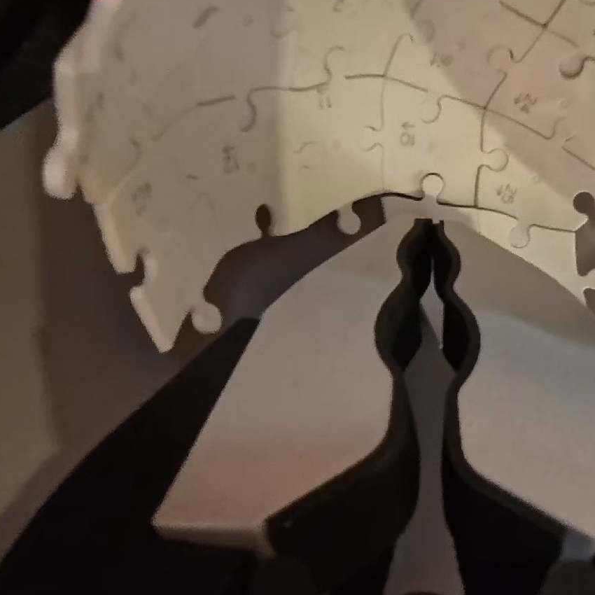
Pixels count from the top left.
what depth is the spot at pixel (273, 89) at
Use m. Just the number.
0.11
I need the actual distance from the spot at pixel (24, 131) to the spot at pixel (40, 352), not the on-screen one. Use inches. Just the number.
2
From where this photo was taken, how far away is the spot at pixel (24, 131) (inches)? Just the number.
5
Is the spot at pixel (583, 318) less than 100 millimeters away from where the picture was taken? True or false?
true
